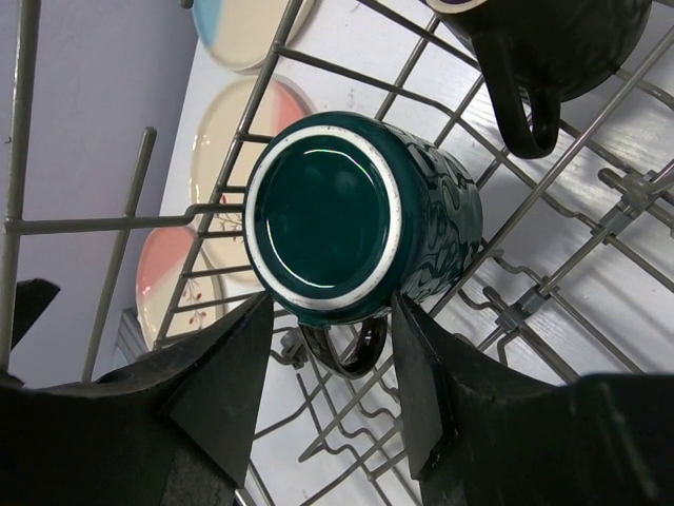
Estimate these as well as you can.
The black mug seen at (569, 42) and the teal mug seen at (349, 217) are 11.2 centimeters apart.
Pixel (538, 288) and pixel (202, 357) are 19.5 centimeters apart.
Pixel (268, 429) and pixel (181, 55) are 46.3 centimeters apart.
